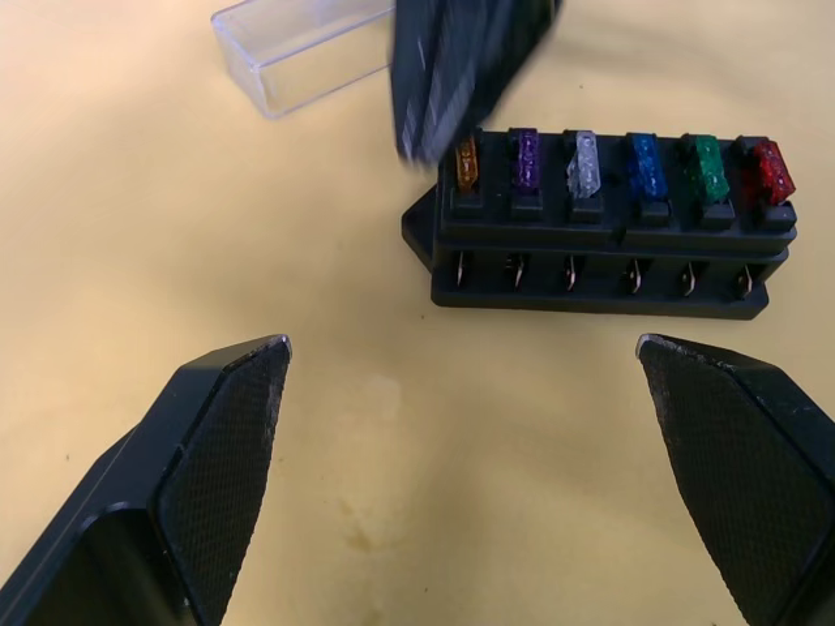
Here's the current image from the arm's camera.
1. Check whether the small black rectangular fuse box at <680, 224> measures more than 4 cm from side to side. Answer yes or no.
Yes.
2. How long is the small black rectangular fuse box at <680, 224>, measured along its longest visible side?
10.7 cm.
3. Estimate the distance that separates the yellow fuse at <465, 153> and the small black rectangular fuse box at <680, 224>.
6.0 cm.
